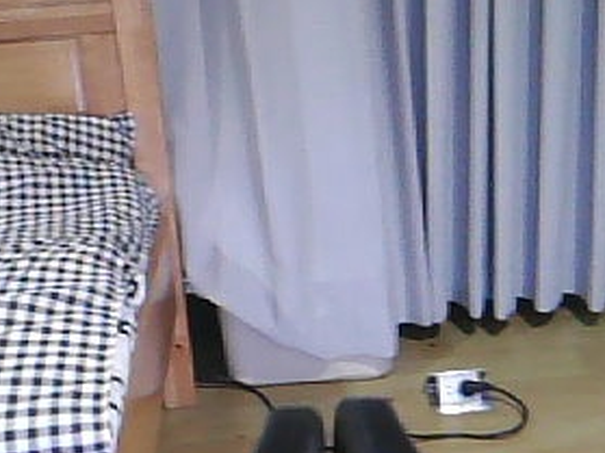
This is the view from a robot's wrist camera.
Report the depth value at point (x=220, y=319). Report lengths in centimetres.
211.5cm.
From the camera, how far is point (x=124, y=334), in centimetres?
Roughly 126.3cm from the viewpoint.
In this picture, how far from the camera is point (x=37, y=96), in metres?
Depth: 1.895m.
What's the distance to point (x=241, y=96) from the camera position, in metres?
Estimated at 1.984m.
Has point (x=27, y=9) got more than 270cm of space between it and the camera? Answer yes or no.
No.
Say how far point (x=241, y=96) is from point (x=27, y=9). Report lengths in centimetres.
Looks like 40.5cm.
